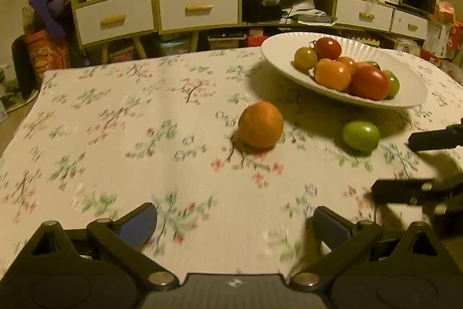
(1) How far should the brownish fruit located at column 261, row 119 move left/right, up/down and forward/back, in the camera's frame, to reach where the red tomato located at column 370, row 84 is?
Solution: Right 0.109m, up 0.040m, forward 0.019m.
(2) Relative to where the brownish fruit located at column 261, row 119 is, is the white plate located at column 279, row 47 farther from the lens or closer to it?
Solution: Farther.
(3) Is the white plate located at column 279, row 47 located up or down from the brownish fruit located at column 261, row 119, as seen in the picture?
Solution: Up.
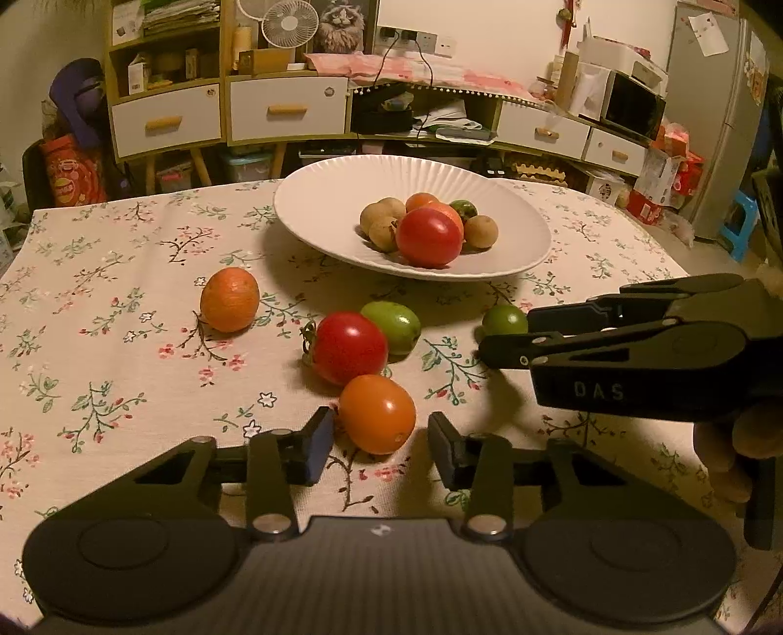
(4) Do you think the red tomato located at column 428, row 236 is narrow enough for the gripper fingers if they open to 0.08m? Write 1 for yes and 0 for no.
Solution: 1
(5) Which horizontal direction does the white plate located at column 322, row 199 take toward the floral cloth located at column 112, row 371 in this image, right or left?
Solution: Left.
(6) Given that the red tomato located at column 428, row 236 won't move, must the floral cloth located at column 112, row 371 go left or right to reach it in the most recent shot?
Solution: Right.
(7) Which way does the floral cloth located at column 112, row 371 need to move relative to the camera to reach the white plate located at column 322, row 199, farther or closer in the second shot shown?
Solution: Farther.
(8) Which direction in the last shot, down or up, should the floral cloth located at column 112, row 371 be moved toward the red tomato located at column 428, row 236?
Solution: Up.
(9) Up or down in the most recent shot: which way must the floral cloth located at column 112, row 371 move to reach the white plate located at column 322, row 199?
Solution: Up.
